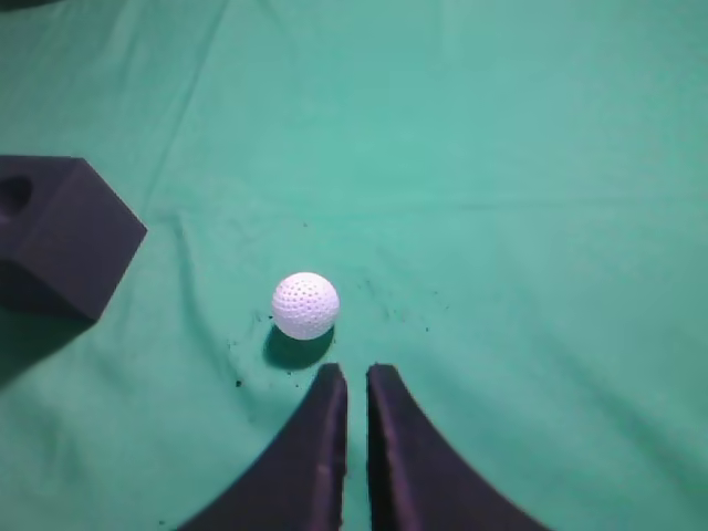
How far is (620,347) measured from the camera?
0.954 feet

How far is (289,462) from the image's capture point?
3.05 inches

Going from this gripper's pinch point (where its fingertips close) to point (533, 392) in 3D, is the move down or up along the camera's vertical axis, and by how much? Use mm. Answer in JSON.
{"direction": "down", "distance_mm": 51}

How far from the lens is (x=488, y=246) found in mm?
344

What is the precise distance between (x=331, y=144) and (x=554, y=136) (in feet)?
0.54

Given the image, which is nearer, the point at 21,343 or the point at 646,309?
the point at 646,309

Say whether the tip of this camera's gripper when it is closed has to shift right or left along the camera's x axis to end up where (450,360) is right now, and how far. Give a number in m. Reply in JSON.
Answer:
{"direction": "right", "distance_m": 0.054}

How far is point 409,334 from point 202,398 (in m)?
0.13

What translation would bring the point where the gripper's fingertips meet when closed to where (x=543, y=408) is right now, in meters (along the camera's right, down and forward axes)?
(0.097, 0.058, 0.159)

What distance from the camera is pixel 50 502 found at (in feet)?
1.00

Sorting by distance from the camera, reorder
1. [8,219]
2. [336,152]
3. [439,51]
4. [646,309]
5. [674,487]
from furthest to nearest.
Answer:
[439,51] → [336,152] → [8,219] → [646,309] → [674,487]

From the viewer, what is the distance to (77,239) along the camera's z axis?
1.147ft

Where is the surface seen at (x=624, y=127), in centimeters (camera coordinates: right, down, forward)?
(18.5, -8.1, 37.8)

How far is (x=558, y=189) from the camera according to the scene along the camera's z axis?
1.178ft

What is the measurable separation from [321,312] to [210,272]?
109 millimetres

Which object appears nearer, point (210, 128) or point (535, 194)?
point (535, 194)

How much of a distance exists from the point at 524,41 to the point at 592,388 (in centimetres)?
29.8

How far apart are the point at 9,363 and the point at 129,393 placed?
101 mm

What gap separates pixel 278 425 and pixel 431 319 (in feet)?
0.35

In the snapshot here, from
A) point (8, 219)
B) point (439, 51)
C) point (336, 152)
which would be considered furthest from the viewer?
point (439, 51)

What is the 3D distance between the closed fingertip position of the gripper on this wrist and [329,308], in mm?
190

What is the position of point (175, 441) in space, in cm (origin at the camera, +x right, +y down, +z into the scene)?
(-10.3, 11.1, 31.0)

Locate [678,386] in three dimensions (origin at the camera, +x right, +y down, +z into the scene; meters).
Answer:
(0.161, 0.071, 0.274)

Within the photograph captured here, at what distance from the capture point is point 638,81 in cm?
40.1

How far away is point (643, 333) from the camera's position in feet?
0.96

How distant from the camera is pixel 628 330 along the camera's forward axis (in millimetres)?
295

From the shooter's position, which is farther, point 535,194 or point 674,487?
point 535,194
